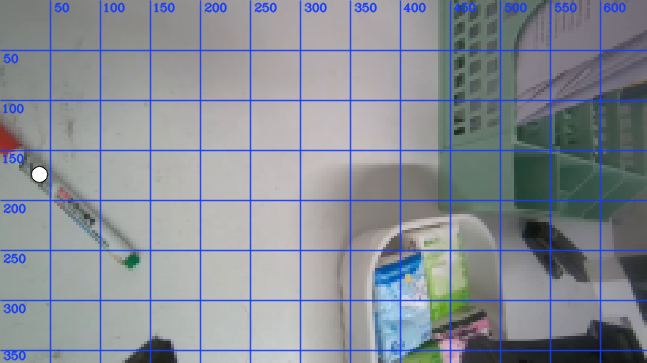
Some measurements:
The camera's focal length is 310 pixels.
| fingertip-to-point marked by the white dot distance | 21.7 centimetres |
